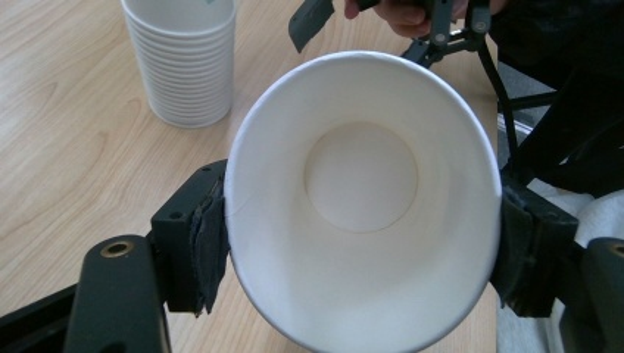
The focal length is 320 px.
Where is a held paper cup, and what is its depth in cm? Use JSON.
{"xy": [361, 199], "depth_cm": 13.5}
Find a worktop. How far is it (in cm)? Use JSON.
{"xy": [66, 111], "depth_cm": 25.9}
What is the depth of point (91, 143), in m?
0.25
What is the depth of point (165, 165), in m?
0.26
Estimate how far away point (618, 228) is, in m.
0.29
